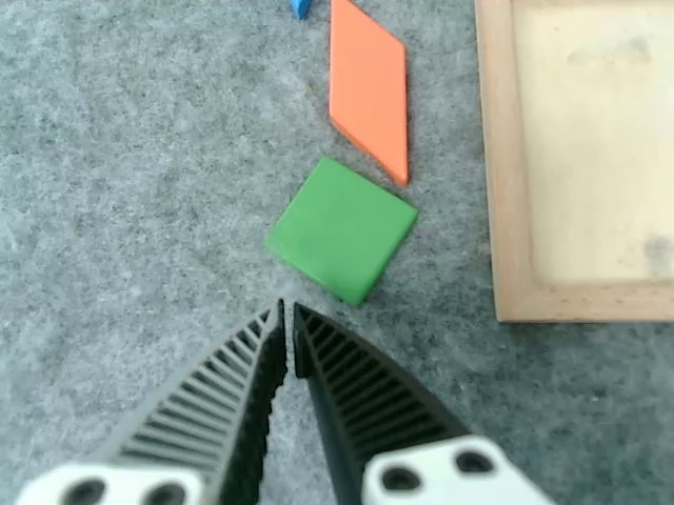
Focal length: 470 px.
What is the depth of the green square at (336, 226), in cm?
14.6
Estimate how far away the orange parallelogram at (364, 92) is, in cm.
15.5
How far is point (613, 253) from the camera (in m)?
0.14
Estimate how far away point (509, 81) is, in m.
0.15
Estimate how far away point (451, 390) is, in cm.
14.3
